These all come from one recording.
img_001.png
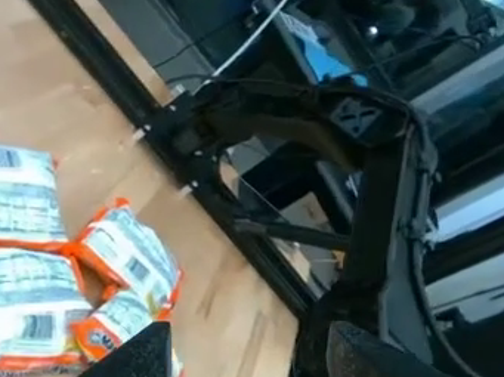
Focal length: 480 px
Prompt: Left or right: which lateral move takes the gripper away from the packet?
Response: Right

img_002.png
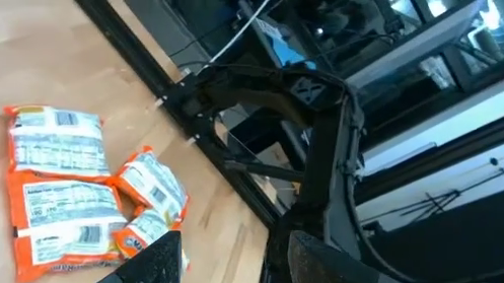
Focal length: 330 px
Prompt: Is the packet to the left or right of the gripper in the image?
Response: Left

